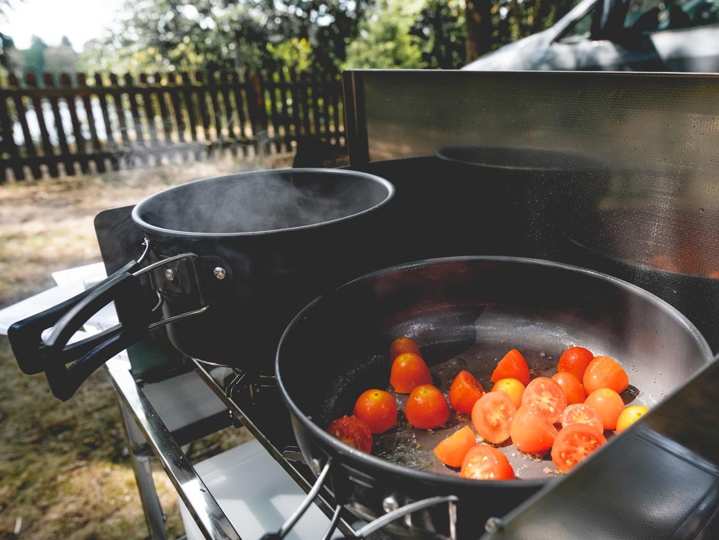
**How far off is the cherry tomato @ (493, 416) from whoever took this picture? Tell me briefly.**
42.5 cm, roughly.

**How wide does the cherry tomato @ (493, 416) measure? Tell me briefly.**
Around 2.5 cm across.

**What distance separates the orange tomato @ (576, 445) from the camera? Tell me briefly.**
Maybe 38.1 cm.

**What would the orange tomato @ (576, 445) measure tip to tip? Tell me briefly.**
I'd put the orange tomato @ (576, 445) at 3.1 cm.

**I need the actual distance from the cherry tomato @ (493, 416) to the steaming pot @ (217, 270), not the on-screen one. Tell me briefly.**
The distance is about 20.5 cm.

